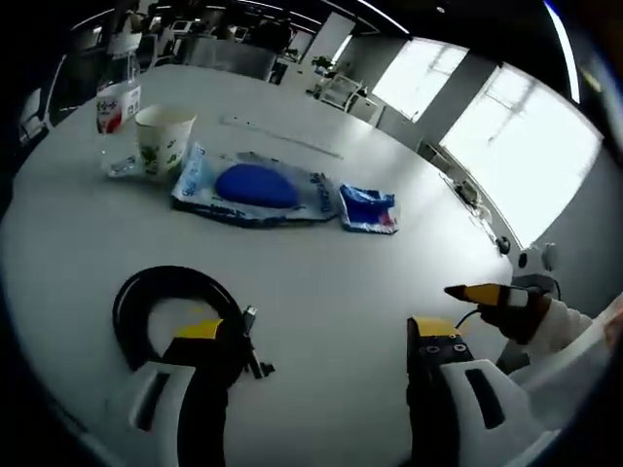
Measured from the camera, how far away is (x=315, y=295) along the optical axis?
20.6 cm

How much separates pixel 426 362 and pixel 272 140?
16.14 inches

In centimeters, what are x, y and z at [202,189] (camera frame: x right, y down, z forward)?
(-13.2, -4.9, 20.8)

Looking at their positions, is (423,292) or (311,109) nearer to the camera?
(423,292)

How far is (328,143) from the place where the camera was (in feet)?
1.621

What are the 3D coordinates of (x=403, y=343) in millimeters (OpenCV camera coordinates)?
(107, 140, 212)

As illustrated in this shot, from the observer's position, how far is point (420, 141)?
1.383m

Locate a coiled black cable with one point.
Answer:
(165, 302)

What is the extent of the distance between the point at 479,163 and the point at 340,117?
2.082 metres

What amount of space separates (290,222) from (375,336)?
166mm

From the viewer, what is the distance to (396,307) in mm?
246

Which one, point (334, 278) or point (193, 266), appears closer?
point (193, 266)

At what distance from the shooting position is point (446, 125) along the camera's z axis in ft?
6.948

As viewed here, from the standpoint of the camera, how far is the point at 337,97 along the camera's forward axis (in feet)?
8.839

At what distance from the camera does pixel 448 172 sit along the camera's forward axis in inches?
83.21

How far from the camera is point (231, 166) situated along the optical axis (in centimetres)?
24.8

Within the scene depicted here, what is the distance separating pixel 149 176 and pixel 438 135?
9.992 feet

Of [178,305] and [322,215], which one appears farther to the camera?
[322,215]
